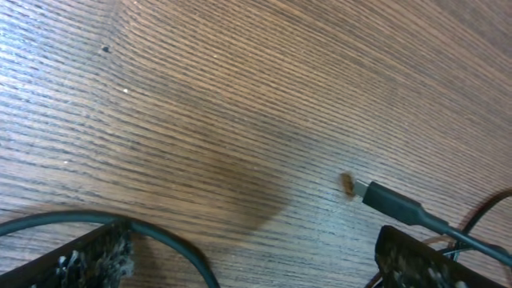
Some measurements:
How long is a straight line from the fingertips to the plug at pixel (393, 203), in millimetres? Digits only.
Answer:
67
